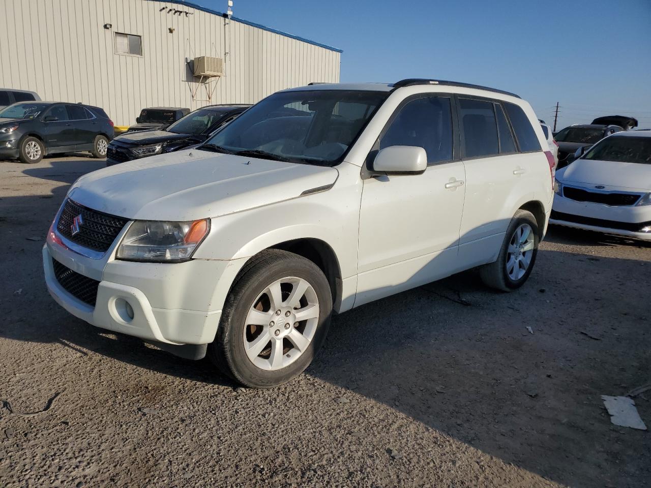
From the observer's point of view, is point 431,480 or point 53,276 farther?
point 53,276

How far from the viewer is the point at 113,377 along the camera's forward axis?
3.33 meters

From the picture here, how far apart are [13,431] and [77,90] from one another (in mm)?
20648

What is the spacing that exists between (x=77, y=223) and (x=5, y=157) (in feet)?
40.7

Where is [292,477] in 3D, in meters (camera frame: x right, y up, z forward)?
(-0.15, -1.08, 2.54)

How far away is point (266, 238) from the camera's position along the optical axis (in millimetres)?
3041

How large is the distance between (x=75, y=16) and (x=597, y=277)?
20.4m

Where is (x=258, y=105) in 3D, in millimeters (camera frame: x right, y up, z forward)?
(-588, 1209, 4781)

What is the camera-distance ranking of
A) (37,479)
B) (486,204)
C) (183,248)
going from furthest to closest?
1. (486,204)
2. (183,248)
3. (37,479)

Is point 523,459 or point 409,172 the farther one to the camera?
point 409,172

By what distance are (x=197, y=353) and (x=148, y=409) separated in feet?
1.35

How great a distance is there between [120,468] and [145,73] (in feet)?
73.3

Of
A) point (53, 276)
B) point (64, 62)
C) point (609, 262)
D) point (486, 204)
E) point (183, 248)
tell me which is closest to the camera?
point (183, 248)

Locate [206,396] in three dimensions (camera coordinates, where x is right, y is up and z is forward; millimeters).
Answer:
(-695, -891, 3195)

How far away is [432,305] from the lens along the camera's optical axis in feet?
16.2

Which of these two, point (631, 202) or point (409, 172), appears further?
point (631, 202)

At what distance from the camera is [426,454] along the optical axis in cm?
279

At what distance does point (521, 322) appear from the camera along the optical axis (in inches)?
185

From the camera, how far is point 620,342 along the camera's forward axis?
14.3 feet

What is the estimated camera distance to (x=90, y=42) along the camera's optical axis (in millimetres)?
20547

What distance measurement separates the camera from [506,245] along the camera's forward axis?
5070mm

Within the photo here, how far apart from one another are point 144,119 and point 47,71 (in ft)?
16.0

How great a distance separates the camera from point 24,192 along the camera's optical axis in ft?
31.3
